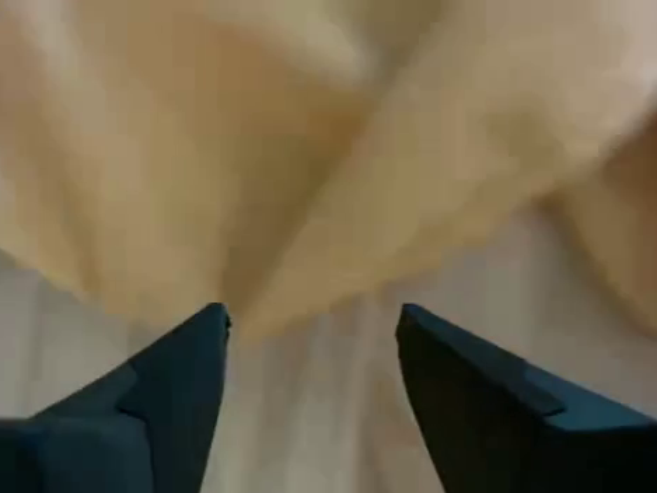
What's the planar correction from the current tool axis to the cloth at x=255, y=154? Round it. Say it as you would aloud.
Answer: Two centimetres left; three centimetres up.
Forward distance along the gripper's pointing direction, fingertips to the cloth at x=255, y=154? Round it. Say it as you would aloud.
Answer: Eight centimetres.
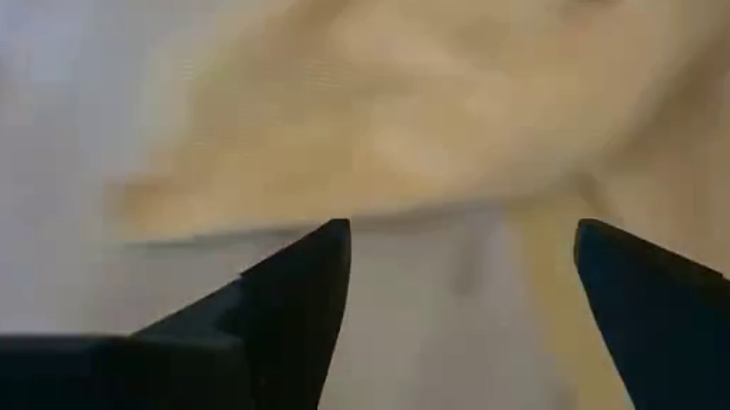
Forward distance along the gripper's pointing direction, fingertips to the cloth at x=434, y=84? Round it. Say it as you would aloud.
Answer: Eighteen centimetres.
